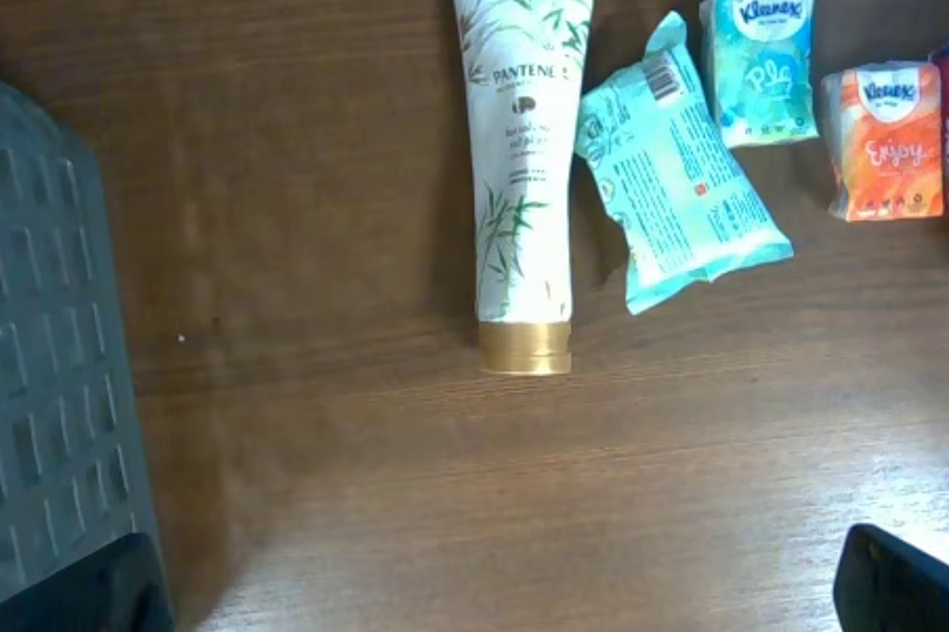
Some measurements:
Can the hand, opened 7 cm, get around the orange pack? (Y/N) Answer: Y.
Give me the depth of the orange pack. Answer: 33 cm.
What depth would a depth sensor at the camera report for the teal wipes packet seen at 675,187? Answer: 33 cm.
